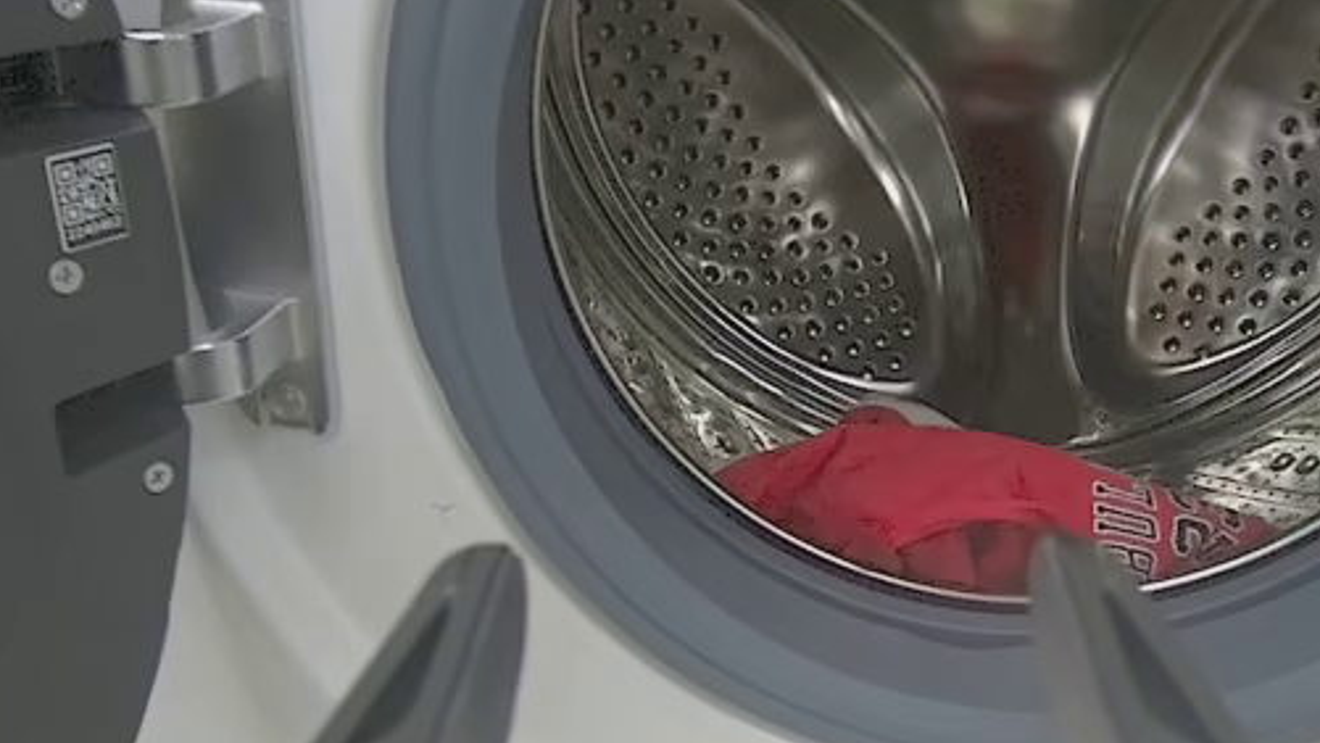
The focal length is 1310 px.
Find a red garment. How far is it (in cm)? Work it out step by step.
Pixel: (926, 501)
Edge pixels: (976, 590), (1013, 439)
Size in the image = sqrt((1013 - 976)^2 + (590 - 439)^2) = 155 px
Real size ≈ 5.5 cm
Depth = focal length * real size / size in the image = 1310 * 5.5 / 155 = 46.5 cm
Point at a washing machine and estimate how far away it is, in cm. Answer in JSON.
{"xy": [59, 119], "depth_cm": 27.6}
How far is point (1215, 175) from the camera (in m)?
0.683
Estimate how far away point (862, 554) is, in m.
0.473
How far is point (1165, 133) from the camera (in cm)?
67.4
